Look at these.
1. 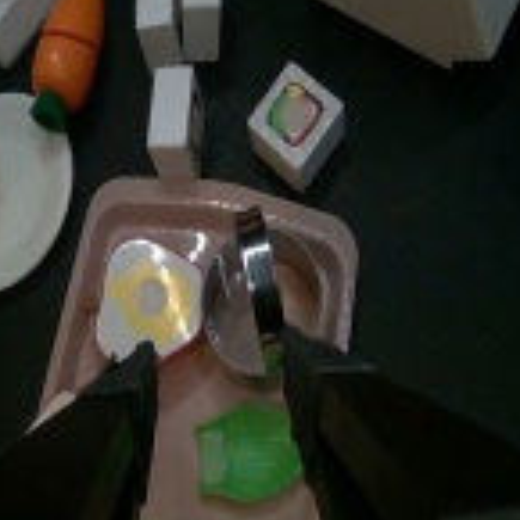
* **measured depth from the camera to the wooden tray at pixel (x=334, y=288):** 0.274 meters
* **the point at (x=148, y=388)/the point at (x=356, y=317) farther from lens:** the point at (x=356, y=317)
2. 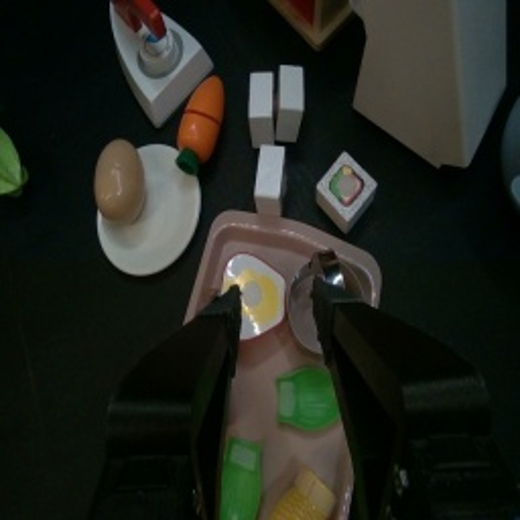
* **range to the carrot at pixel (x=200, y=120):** 0.260 meters
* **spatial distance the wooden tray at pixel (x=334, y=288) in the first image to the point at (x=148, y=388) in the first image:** 0.150 meters
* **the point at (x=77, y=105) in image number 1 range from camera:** 0.300 meters
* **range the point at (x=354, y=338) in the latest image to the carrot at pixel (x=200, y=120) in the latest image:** 0.207 meters
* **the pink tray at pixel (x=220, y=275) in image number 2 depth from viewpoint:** 0.262 meters
